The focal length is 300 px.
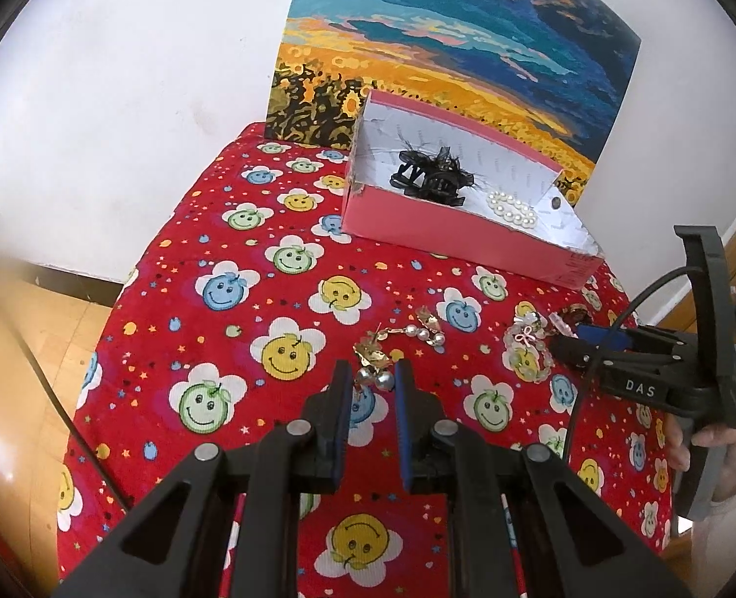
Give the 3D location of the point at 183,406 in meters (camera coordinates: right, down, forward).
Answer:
(-0.092, 0.054, 0.123)

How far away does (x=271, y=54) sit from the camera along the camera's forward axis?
0.937 feet

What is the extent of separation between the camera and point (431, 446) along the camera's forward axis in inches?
2.85

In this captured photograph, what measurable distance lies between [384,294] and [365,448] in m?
0.10

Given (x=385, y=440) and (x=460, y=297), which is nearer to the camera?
(x=385, y=440)

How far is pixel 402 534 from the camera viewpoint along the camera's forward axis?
0.360 ft

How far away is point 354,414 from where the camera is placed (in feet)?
0.48

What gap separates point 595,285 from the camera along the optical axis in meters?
0.31

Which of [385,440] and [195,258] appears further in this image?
[195,258]

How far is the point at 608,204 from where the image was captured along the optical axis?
44.0 centimetres

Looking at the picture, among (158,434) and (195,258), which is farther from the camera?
(195,258)

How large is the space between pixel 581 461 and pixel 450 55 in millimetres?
426

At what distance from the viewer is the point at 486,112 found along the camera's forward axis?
314 millimetres

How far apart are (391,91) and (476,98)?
0.11 meters

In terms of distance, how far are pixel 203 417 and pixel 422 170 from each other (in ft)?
0.92

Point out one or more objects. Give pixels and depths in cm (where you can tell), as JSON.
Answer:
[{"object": "red smiley-face cloth", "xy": [278, 297], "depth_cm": 18.0}, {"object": "wooden floor", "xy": [42, 337]}, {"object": "sunflower painting", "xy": [474, 57], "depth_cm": 26.3}]

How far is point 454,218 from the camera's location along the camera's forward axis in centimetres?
21.5

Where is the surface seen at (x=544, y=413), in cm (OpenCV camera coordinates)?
(12.1, 7.9, 16.9)
